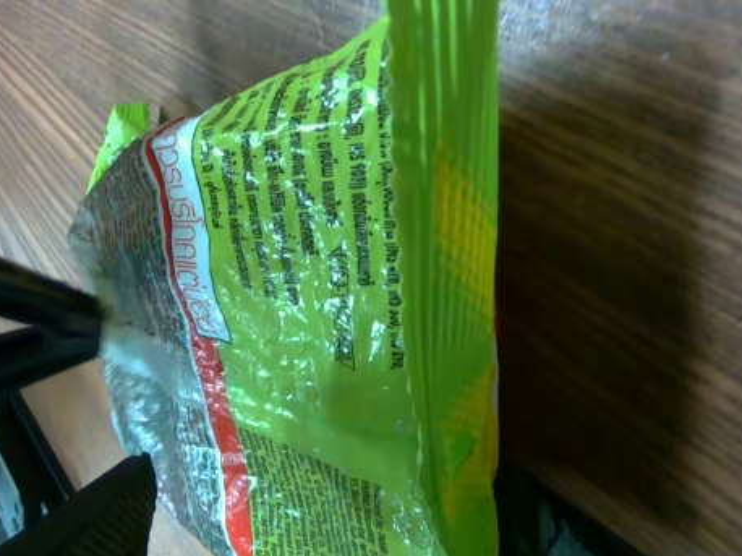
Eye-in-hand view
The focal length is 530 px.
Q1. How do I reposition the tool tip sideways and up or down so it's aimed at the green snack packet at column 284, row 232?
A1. Correction is 0.6 cm to the left and 4.5 cm up.

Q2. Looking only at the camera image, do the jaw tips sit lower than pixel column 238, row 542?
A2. No.

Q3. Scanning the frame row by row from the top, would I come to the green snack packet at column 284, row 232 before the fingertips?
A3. Yes.

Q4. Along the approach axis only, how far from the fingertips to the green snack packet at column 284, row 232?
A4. 0.7 cm or so.

